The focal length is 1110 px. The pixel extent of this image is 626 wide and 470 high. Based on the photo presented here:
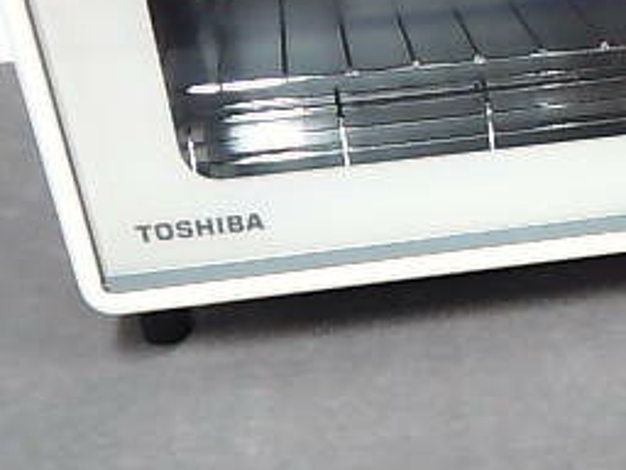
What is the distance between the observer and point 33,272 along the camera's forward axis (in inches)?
19.31

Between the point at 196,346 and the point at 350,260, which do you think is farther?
the point at 196,346

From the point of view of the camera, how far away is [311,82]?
0.362m

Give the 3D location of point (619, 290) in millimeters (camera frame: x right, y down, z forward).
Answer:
(117, 20, 415)

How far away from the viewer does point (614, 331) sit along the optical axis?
389 mm

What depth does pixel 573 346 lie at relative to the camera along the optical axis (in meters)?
0.384

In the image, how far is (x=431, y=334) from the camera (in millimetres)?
404

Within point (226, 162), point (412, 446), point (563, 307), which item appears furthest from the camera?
point (563, 307)

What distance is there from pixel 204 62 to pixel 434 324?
12.6cm

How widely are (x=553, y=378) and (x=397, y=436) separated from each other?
0.060 metres

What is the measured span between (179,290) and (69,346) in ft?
0.214

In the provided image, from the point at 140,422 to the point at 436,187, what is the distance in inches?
4.98

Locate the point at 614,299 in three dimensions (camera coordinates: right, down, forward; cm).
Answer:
(11.3, 2.4, 40.8)

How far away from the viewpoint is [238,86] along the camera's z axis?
362 mm

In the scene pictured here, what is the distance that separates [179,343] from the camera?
16.63 inches

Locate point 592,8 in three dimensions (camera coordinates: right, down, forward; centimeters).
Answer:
(8.8, -7.2, 35.3)

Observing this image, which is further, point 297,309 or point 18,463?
point 297,309

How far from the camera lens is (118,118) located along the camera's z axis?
0.365 meters

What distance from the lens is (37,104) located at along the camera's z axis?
1.185 feet

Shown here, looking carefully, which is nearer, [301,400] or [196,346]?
[301,400]

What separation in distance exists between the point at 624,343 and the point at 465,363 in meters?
0.057

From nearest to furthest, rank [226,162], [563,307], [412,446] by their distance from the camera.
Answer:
[412,446], [226,162], [563,307]

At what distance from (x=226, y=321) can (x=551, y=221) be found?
0.430ft
